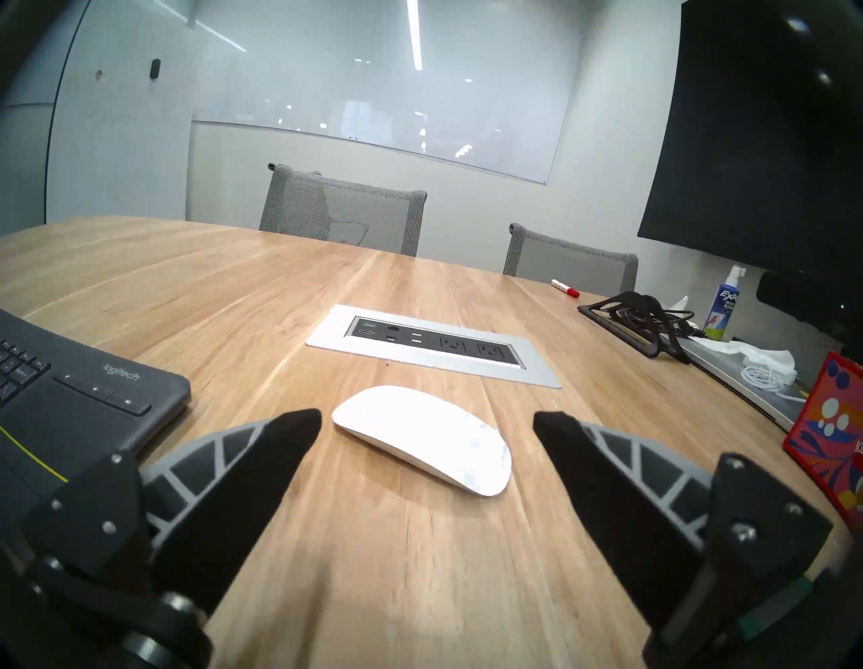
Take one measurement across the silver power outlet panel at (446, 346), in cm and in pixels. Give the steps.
Physical size: about 25.2 cm
Endpoints: (319, 324), (547, 364)
Size in the image = sqrt((547 - 319)^2 + (364 - 324)^2) = 231 px
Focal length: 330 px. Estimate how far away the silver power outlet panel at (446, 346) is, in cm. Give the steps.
Distance from the camera = focal length * physical size / size in the image = 330 * 25.2 / 231 = 36.0 cm
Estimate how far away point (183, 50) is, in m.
1.66
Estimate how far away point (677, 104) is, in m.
0.94
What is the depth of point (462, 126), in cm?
230.3
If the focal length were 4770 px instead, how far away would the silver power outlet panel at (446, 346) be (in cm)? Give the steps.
Distance from the camera = focal length * physical size / size in the image = 4770 * 25.2 / 231 = 520.4 cm
